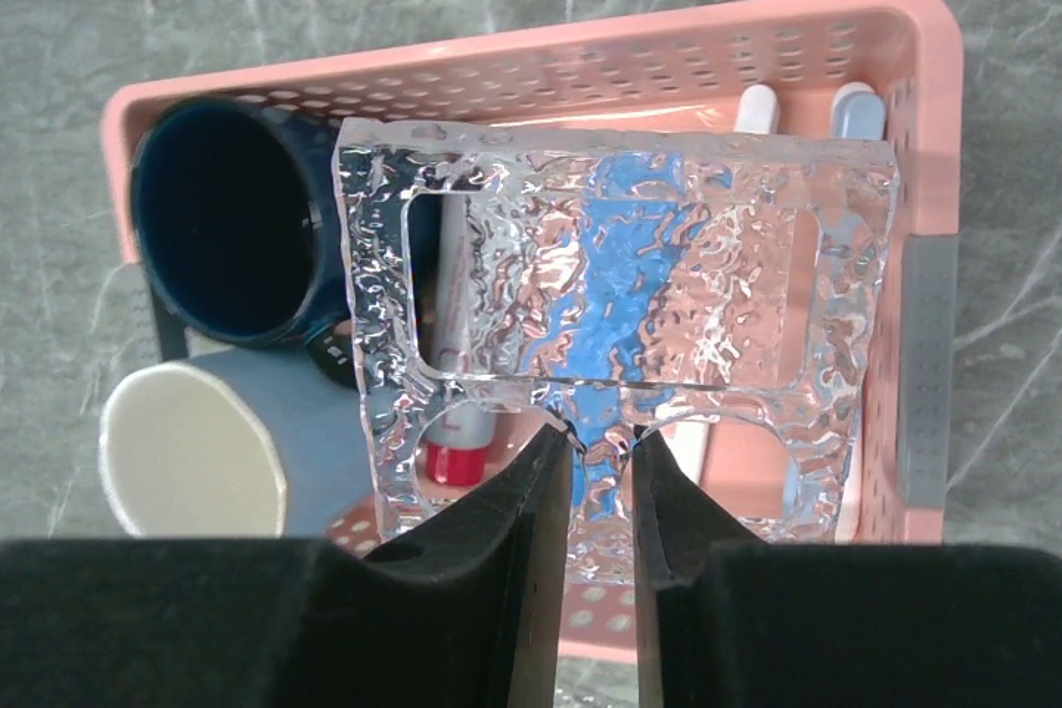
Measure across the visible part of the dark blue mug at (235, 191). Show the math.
Physical size ≈ 8.7 cm
Edges: (229, 98), (245, 346)
Size in pixels = √((245 − 229)² + (346 − 98)²) = 249 px
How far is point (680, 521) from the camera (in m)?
0.085
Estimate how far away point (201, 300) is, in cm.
24.7
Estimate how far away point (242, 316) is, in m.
0.247
